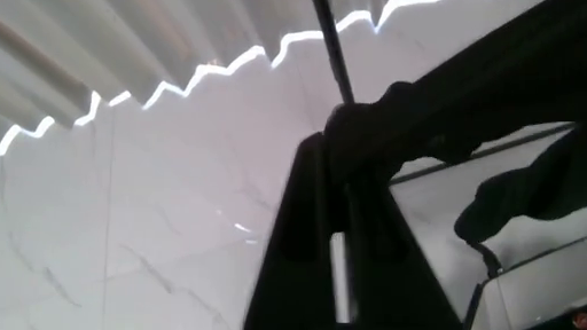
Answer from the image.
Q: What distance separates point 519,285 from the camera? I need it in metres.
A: 0.72
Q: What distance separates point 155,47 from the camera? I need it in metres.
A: 1.31
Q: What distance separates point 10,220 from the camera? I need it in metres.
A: 1.42
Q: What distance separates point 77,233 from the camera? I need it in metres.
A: 1.33
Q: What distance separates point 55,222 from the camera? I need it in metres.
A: 1.37
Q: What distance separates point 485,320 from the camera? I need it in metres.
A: 0.71
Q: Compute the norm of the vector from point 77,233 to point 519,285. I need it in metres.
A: 1.35
